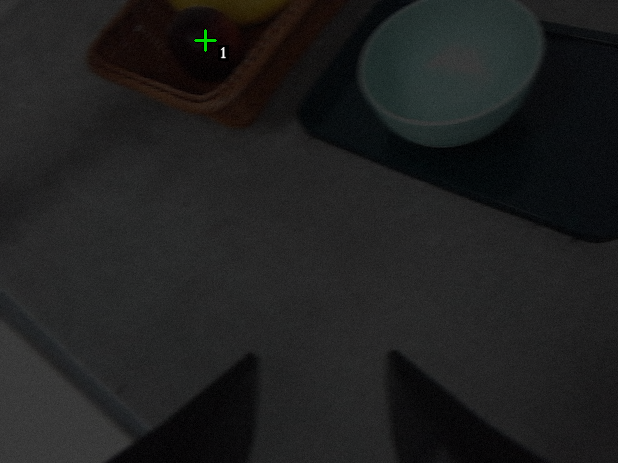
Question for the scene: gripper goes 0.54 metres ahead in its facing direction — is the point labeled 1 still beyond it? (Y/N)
N

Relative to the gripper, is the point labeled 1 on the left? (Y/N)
Y

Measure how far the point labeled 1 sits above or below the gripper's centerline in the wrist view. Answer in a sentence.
Jog 0.093 metres up.

